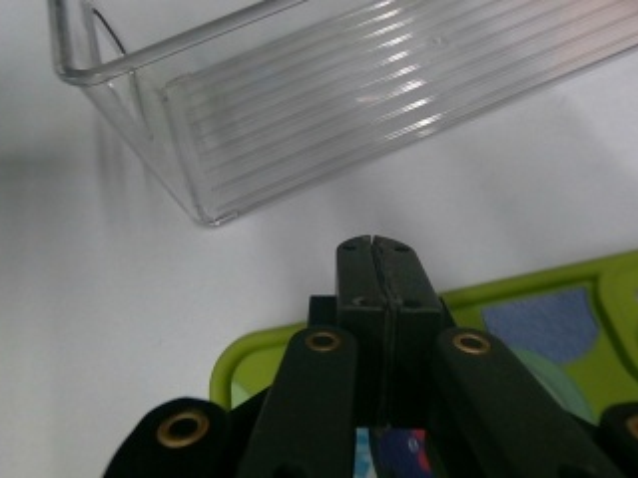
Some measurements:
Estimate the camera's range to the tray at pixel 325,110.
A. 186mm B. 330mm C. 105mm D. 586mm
A. 186mm
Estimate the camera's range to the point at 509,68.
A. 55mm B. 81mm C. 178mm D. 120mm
C. 178mm
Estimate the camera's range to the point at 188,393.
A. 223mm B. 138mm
B. 138mm
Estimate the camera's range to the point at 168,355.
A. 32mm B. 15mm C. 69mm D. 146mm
D. 146mm
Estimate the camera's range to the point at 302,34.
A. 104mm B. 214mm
B. 214mm
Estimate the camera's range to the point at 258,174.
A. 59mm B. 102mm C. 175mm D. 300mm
C. 175mm
